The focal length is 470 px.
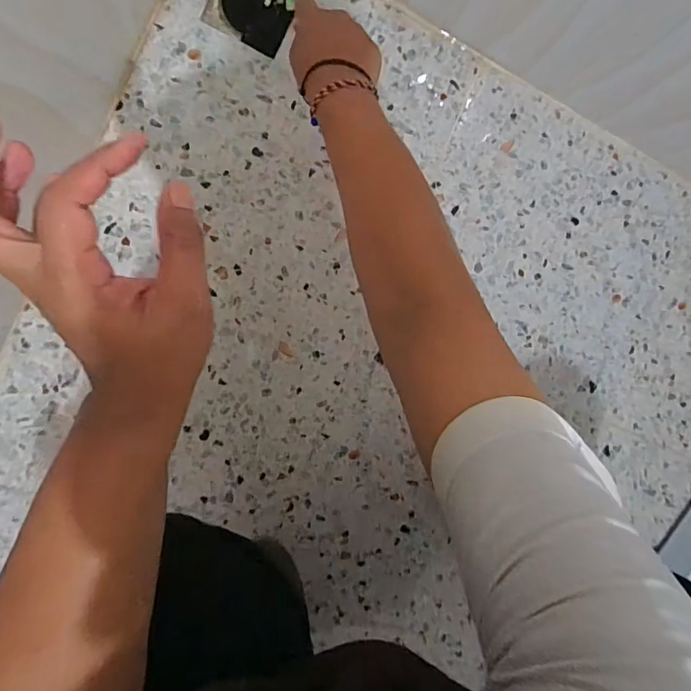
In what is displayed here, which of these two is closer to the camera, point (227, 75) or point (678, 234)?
point (227, 75)

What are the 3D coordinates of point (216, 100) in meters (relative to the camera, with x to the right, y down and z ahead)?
(-0.163, -0.314, 0.585)

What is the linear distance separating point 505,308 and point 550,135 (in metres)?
0.261

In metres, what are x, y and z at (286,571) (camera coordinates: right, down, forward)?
(-0.080, 0.313, 0.706)

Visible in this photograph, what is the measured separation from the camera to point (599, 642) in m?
0.190

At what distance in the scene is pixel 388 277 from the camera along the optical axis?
32.9 cm

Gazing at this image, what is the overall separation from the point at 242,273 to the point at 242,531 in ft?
1.153

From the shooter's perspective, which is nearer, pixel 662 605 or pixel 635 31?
pixel 662 605

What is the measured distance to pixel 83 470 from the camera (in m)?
0.253

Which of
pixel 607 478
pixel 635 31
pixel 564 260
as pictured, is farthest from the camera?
pixel 564 260

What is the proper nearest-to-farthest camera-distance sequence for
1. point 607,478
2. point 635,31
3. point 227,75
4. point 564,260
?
point 607,478
point 635,31
point 227,75
point 564,260

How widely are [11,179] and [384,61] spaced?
0.525 m

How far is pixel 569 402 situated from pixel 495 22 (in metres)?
0.538

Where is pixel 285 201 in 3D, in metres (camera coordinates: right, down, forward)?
(-0.079, -0.193, 0.615)

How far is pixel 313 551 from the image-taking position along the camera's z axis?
2.310 feet

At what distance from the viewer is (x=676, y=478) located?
75.8cm

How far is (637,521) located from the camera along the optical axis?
0.774 m

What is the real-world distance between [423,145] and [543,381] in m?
0.392

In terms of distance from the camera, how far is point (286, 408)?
666 millimetres

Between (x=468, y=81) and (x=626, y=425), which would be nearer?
(x=468, y=81)

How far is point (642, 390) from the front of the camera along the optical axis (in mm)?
734

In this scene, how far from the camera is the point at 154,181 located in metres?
0.589

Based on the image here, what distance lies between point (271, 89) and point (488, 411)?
1.715 ft
